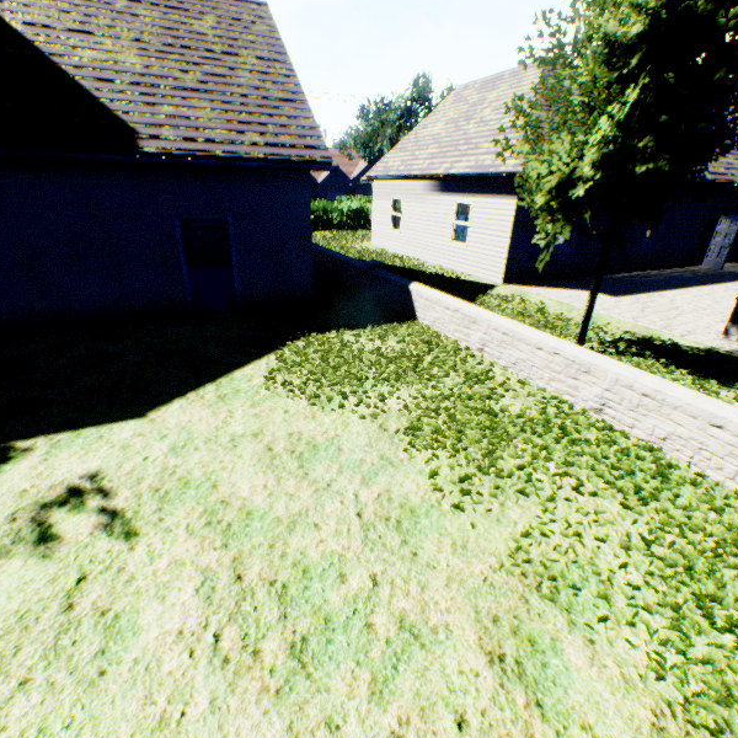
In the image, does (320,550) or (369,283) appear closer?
(320,550)

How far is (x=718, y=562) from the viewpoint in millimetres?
3527

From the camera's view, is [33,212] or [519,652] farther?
[33,212]

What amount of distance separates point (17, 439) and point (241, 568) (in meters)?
3.72

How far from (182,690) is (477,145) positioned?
56.5 feet

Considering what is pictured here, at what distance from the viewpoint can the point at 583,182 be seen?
6432 millimetres

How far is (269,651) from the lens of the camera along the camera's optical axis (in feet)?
8.80

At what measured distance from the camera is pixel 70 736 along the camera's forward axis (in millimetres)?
2208

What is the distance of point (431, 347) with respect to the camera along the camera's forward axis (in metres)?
7.94

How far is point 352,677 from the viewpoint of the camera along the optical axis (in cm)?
256

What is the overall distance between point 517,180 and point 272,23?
364 inches

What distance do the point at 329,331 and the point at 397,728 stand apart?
726 centimetres

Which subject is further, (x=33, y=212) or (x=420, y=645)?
(x=33, y=212)

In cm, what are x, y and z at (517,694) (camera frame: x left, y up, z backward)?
(-96, -211, -251)

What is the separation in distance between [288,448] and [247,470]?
58 centimetres

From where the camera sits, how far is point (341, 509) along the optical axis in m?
3.93

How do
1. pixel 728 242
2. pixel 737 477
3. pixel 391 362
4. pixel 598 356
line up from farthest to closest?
pixel 728 242
pixel 391 362
pixel 598 356
pixel 737 477

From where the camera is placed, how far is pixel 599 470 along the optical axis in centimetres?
455

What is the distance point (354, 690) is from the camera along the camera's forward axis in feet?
8.17

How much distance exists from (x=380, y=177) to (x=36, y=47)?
529 inches

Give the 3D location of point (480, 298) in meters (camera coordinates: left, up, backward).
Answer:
(-3.23, 2.04, -11.59)

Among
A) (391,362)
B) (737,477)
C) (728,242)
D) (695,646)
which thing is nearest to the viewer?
(695,646)

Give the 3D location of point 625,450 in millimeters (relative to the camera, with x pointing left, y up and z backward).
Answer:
(-3160, -1016, -4903)
